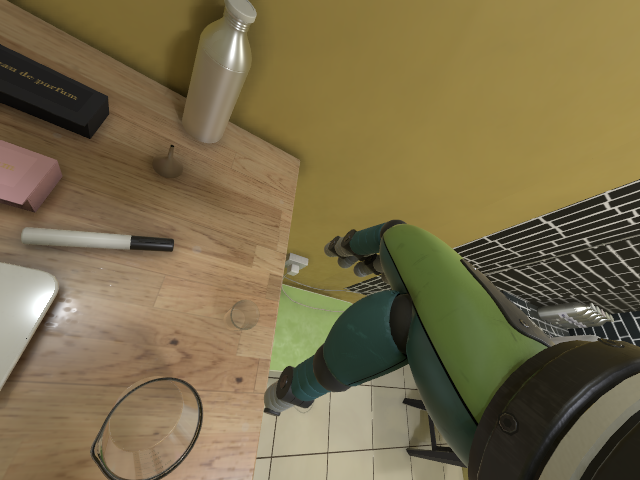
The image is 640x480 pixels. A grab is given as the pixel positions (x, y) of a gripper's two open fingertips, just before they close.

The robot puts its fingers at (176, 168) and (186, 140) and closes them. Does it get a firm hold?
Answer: No

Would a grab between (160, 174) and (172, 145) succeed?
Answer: Yes

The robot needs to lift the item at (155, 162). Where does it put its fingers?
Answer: [[161, 142], [177, 179]]

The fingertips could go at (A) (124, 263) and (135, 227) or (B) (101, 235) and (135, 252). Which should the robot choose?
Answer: A

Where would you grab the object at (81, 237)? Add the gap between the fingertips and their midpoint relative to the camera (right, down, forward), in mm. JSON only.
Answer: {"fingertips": [[104, 258], [108, 228]], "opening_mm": 39, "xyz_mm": [-255, 4, 305]}

